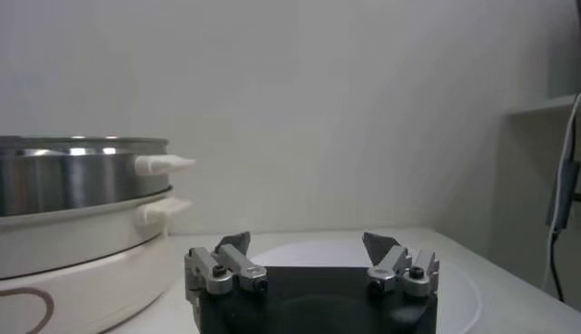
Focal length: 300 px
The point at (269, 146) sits 0.721 meters from the camera.
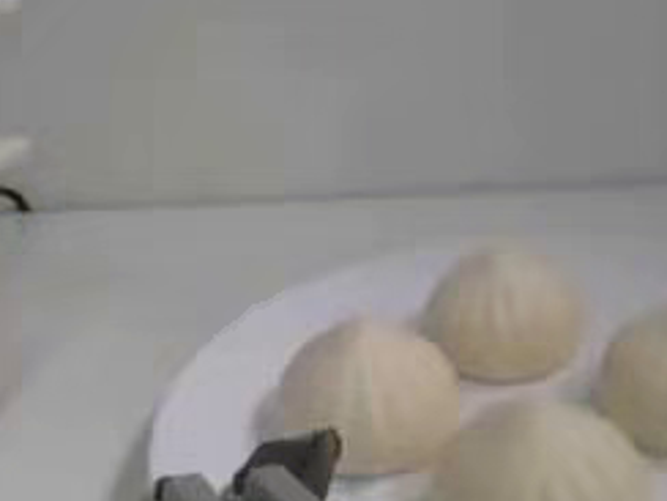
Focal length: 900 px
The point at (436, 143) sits 0.670 meters from the camera.
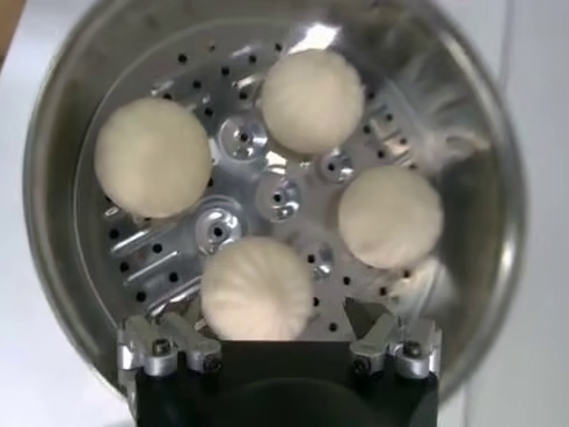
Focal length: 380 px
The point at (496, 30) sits 0.552 meters from the camera.
